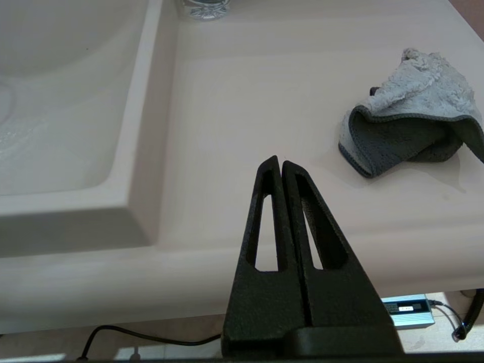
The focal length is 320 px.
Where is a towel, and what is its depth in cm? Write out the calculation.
Pixel: (412, 124)
Opposite edges: (344, 116), (475, 106)
Size in the image = sqrt((475 - 344)^2 + (116 - 106)^2) = 131 px
Real size: about 10.6 cm
Distance = focal length * real size / size in the image = 320 * 10.6 / 131 = 25.9 cm
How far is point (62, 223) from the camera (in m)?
0.207
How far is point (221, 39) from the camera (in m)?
0.378
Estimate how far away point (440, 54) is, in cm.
36.4
